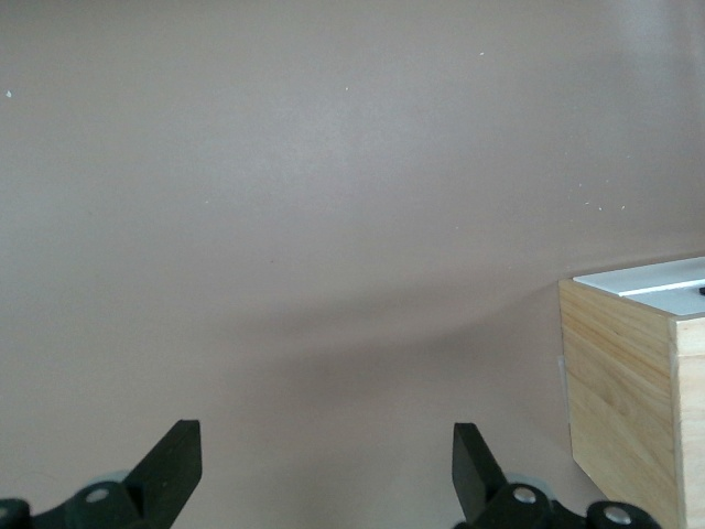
Could you work out the distance between the point at column 314, row 129 and the point at column 308, row 483? I need it in cm. 48.1 cm
how far away is the point at column 537, row 71 from the point at column 304, row 399
I need it in cm. 51.5 cm
When you look at this picture and think about how far things are from the camera, which would you say is nearer, the point at column 308, row 483 or the point at column 537, row 71? the point at column 537, row 71
How far does the point at column 533, row 268 lie from the point of view of this shot? I need it in cm. 55.3 cm
Measure how far the point at column 533, row 268 and the point at column 292, row 444 are from each other. I need it in cm. 40.4 cm
I want to know how far the point at column 314, row 129 is from the camera. I need it in cm. 52.4 cm
Is the point at column 20, row 322 more than 30 cm from where the picture was taken? Write 1 for yes and 0 for no. 1
